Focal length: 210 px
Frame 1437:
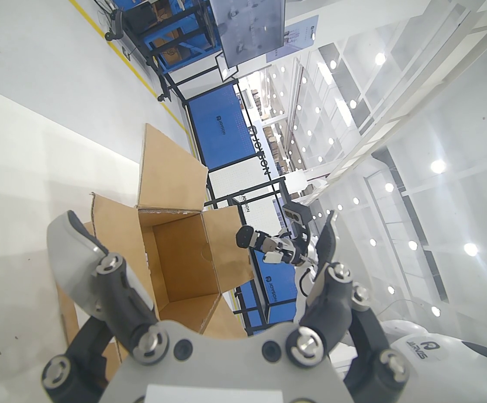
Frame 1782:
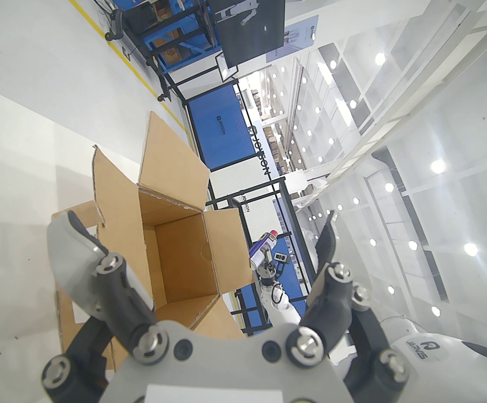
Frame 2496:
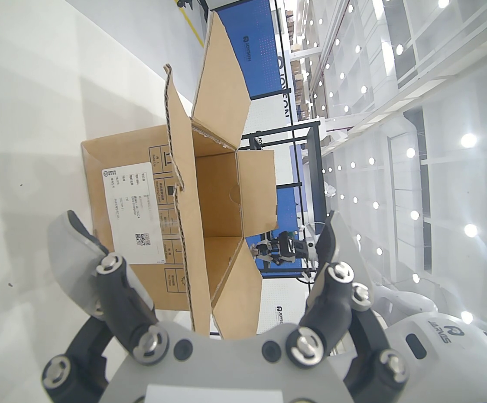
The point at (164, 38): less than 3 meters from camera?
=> Yep
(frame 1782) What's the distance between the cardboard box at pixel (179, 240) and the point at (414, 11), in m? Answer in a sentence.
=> The distance from the cardboard box at pixel (179, 240) to the point at (414, 11) is 5.23 meters.
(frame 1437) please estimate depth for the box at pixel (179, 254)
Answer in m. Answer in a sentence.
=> Along the camera's viewing axis, the box at pixel (179, 254) is 0.52 meters out.
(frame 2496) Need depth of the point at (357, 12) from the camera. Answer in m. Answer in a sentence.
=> Looking through the camera, the point at (357, 12) is about 4.01 meters away.
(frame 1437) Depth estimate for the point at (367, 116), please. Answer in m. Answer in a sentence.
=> From the lens, the point at (367, 116) is about 4.63 meters away.
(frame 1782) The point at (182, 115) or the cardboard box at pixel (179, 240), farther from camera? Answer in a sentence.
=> Seen from the camera, of the point at (182, 115) and the cardboard box at pixel (179, 240) the further one is the point at (182, 115).
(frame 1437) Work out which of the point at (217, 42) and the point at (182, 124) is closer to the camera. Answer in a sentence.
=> The point at (217, 42) and the point at (182, 124) differ in depth, and the closer of them is the point at (217, 42).
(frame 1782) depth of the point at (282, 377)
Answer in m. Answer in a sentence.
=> The point at (282, 377) sits 0.05 meters from the camera.
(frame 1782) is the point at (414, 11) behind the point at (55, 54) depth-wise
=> Yep
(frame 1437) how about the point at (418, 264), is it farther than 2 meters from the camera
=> Yep
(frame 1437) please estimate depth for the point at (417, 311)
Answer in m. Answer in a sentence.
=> Along the camera's viewing axis, the point at (417, 311) is 4.73 meters out.
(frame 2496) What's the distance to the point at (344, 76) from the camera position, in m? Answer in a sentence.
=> The depth of the point at (344, 76) is 4.95 meters.
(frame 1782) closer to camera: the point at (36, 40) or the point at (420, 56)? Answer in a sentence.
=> The nearer to the camera, of the point at (36, 40) and the point at (420, 56), is the point at (36, 40).
